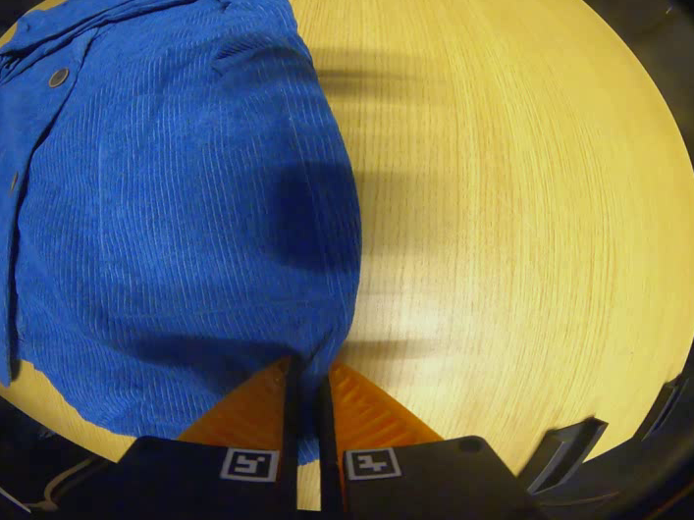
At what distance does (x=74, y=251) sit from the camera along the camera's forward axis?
0.388 ft

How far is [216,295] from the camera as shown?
0.126 metres

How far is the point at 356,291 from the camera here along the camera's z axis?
5.24 inches

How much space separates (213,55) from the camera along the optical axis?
0.422 ft

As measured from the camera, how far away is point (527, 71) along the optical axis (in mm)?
154

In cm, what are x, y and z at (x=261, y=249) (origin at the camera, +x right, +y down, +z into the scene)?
(-3.6, -0.5, 12.9)

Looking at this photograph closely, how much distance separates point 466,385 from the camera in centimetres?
13.6

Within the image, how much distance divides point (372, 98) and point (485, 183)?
0.076 metres

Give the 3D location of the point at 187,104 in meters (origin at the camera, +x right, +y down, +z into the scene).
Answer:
(-0.079, -0.092, 0.128)

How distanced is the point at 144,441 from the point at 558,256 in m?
0.195

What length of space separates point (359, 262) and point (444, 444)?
0.286 feet

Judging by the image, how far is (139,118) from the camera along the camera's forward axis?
0.406 feet

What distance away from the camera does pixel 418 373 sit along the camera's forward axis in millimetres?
136

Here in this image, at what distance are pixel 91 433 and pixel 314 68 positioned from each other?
0.305 metres

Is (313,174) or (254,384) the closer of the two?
(254,384)

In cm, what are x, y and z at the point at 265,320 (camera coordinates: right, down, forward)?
(-3.4, 3.0, 12.9)

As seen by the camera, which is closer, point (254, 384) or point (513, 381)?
point (254, 384)

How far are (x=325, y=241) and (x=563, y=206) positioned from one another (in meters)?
0.136

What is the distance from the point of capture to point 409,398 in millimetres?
135

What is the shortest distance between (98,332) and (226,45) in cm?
19.1

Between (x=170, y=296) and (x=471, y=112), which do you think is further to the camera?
(x=471, y=112)
